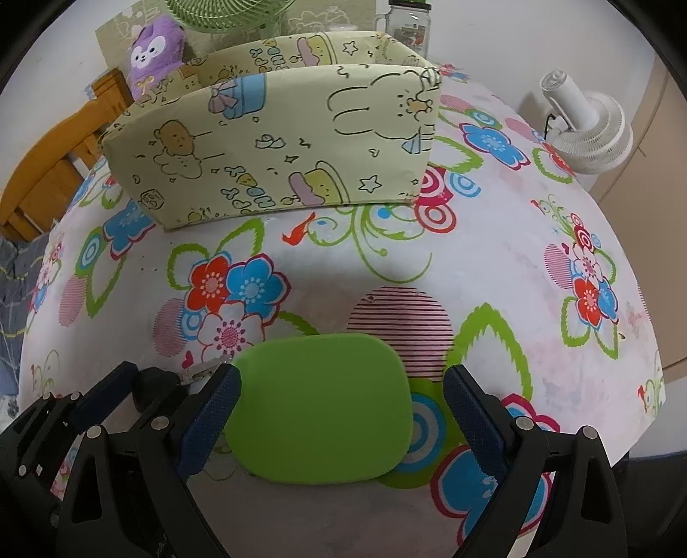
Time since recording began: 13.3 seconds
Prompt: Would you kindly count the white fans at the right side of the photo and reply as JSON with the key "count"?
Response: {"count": 1}

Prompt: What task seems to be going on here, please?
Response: Picking up a flat, rounded object

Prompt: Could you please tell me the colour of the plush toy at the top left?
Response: The plush toy is mostly purple with a white face.

Prompt: Tell me whether the point at 337,445 is closer to the camera than the point at 162,257. Format: JSON
Response: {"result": true}

Prompt: Looking at this photo, what's the depth of the fabric box @ 275,141 (cm)? Format: JSON
Response: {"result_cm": 11.5}

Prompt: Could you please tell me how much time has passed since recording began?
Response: 13.3 seconds

